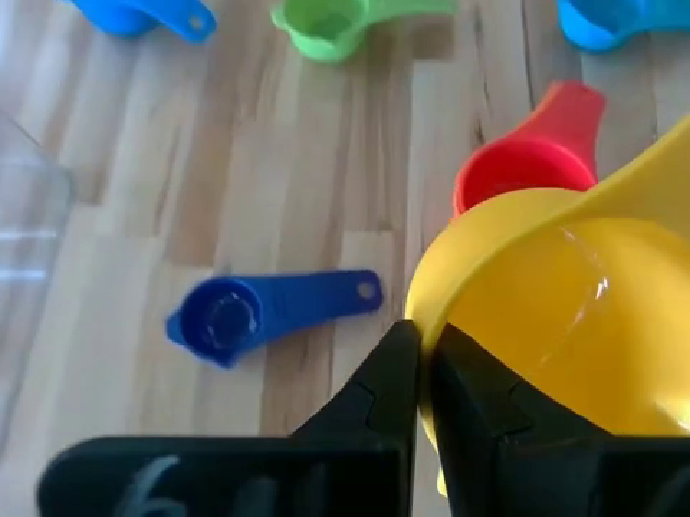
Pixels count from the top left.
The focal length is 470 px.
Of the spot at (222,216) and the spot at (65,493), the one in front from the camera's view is the spot at (65,493).
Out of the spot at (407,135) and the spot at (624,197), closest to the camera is the spot at (624,197).
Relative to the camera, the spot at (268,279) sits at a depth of 0.299m.
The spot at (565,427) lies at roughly 0.058m from the camera.
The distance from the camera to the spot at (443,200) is 0.325m.
